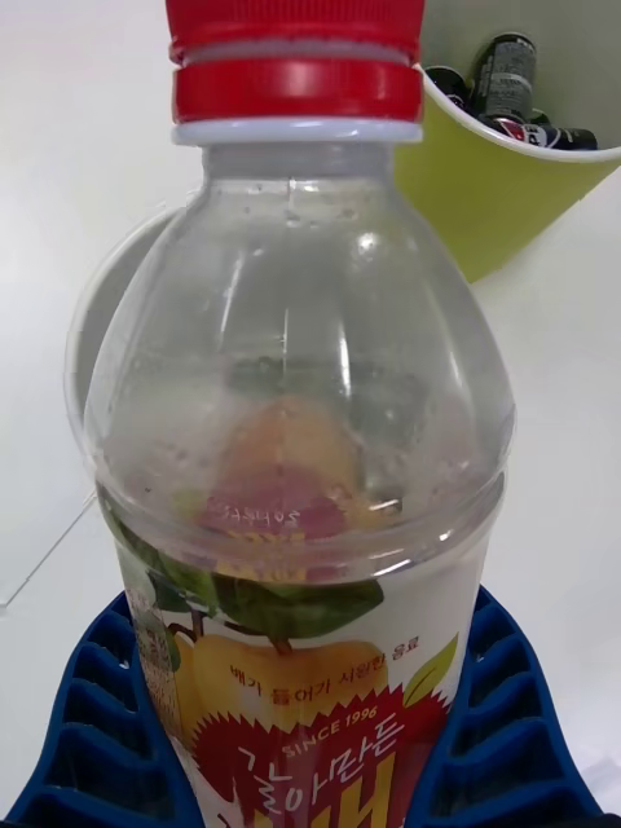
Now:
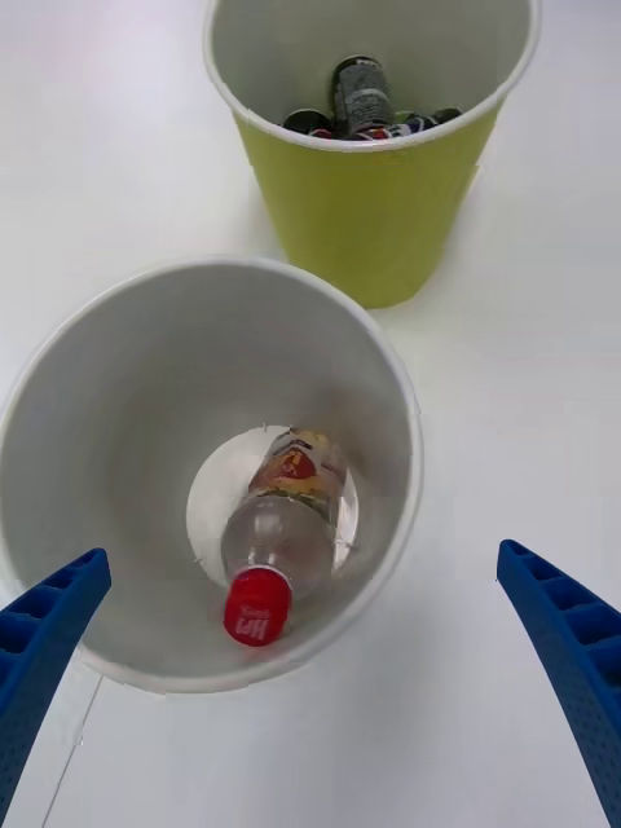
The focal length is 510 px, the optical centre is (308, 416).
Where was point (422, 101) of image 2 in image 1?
[559, 110]
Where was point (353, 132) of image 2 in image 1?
[490, 114]
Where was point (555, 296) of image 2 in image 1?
[592, 337]
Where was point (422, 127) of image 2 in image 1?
[557, 140]
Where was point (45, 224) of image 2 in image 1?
[144, 71]
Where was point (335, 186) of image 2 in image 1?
[461, 165]
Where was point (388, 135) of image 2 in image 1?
[525, 136]
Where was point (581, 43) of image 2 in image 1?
out of view
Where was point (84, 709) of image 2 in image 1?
[50, 544]
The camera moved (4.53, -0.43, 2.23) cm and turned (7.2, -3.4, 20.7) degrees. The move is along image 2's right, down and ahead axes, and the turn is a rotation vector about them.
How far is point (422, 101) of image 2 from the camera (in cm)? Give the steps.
Match in image 1: (559, 110)
Lens distortion: small
With the camera's turn undone = (559, 110) rotated by (-7.2, 3.4, -20.7) degrees = (468, 116)
Parallax in x = 468 - 422 = 46 px
Pixels from centre = 468 - 308 = 160 px
Depth = (focal length · move right - pixels from centre · move ahead) / parallax = (510 · 4.53 - 160 · 2.23) / 46 = (2310.3 - 356.8) / 46 = 1953.5 / 46 = 42.5 cm
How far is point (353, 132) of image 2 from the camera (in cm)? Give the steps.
Match in image 1: (490, 114)
Lens distortion: small
With the camera's turn undone = (490, 114) rotated by (-7.2, 3.4, -20.7) degrees = (408, 144)
Parallax in x = 408 - 353 = 55 px
Pixels from centre = 408 - 308 = 100 px
Depth = (focal length · move right - pixels from centre · move ahead) / parallax = (510 · 4.53 - 100 · 2.23) / 55 = (2310.3 - 223) / 55 = 2087.3 / 55 = 38.0 cm
